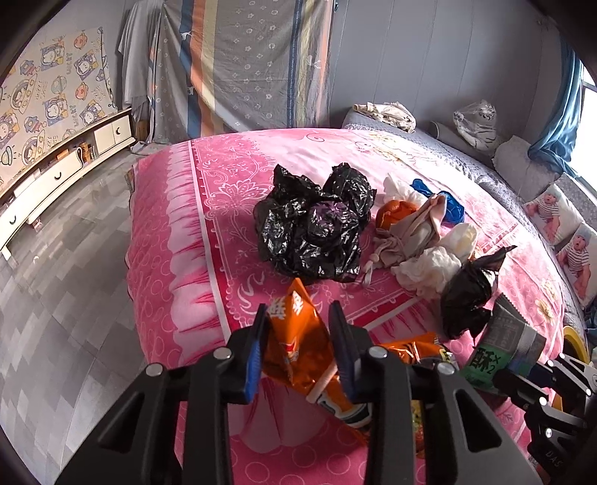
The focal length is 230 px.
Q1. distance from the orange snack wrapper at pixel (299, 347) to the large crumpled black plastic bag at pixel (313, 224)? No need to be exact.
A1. Around 4 inches

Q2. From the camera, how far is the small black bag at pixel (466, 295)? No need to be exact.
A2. Around 5 inches

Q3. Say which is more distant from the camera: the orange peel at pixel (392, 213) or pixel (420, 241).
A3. The orange peel at pixel (392, 213)

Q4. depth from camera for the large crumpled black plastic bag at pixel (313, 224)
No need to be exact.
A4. Around 7 inches

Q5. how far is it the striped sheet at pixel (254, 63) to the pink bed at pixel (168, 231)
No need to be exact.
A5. Around 70 inches

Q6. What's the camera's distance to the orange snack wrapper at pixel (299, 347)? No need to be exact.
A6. Around 4 inches

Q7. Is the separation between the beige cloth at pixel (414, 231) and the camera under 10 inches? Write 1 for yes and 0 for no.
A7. 1

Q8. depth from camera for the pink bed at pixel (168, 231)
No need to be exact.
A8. Around 8 inches

